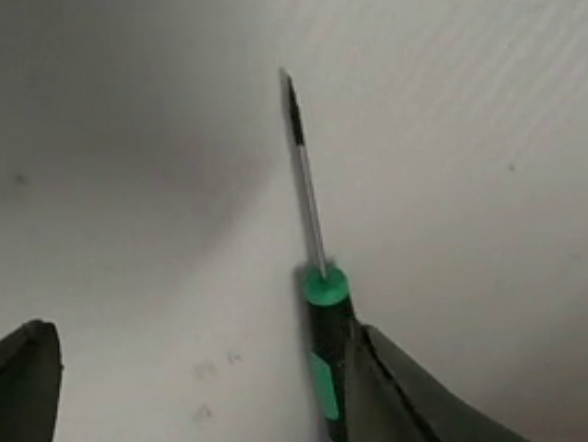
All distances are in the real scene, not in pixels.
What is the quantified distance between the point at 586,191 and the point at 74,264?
0.11 metres

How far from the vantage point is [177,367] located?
20.4cm

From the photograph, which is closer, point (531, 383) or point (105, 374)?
point (105, 374)

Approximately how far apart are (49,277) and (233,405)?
0.199 ft

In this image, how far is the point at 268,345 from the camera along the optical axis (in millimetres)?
205

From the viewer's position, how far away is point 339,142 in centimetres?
17.4

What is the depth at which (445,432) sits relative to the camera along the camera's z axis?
9.5 centimetres

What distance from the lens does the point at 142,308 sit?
0.629 ft

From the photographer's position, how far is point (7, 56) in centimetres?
15.1

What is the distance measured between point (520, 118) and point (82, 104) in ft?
0.29

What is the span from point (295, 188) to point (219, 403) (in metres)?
0.07

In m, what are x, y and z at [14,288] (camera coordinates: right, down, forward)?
(-0.060, 0.015, 0.182)

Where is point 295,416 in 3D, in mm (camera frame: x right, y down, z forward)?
(0, 50, 222)

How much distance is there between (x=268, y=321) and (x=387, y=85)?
6.4 centimetres

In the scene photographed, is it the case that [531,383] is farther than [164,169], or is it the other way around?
[531,383]

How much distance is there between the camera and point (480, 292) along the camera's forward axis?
20.7 centimetres

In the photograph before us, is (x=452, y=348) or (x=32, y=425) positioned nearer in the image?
(x=32, y=425)

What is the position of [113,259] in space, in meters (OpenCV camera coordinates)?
(-0.038, 0.008, 0.182)

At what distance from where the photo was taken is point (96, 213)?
0.17m

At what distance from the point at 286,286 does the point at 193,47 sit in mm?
62

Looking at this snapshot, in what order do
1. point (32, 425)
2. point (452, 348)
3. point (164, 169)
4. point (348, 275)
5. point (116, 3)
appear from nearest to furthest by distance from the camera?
point (32, 425) → point (116, 3) → point (164, 169) → point (348, 275) → point (452, 348)

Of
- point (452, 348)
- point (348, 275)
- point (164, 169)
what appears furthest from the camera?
point (452, 348)

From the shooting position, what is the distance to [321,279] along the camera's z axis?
0.19 meters
